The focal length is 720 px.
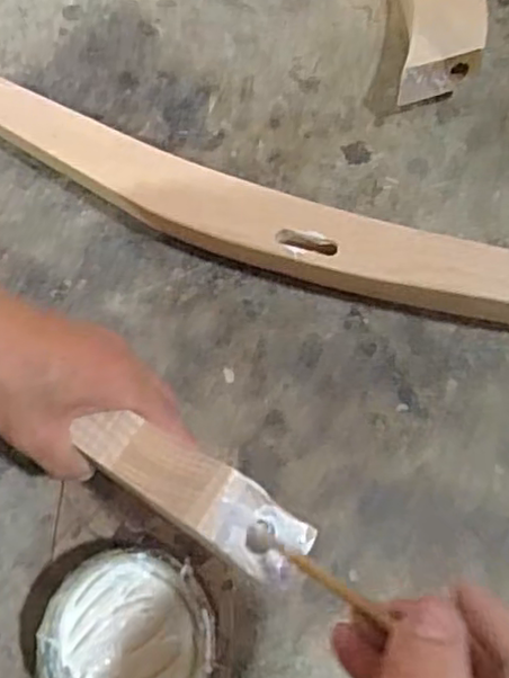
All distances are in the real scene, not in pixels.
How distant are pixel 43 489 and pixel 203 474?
15.7cm

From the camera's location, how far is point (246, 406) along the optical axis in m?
0.458

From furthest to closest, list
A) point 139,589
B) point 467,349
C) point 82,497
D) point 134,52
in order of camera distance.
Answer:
point 134,52 > point 467,349 > point 82,497 > point 139,589

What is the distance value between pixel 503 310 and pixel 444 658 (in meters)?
0.248

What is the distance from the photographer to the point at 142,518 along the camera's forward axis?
0.431 m

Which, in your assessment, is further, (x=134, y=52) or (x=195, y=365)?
(x=134, y=52)

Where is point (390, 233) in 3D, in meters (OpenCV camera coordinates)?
(0.080, -0.064, 0.431)

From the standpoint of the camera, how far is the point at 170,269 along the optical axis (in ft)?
1.590

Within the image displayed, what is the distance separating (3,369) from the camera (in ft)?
1.098

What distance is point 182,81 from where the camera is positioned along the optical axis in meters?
0.534

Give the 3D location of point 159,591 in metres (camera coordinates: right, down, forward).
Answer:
(-0.050, 0.127, 0.393)

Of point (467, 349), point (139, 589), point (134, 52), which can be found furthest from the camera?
point (134, 52)

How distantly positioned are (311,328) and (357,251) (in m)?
0.068

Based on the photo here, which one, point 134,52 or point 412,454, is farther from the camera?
point 134,52

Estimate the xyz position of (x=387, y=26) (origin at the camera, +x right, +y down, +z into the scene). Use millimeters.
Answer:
(109, -253, 558)

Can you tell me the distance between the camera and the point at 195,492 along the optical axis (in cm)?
31.9

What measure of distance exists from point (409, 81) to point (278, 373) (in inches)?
8.89

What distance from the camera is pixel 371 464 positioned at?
1.476ft

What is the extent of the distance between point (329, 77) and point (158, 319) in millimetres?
236

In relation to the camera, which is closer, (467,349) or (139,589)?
(139,589)

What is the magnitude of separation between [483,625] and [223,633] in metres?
0.218

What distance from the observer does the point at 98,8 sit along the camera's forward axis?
555mm

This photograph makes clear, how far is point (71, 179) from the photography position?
19.82 inches
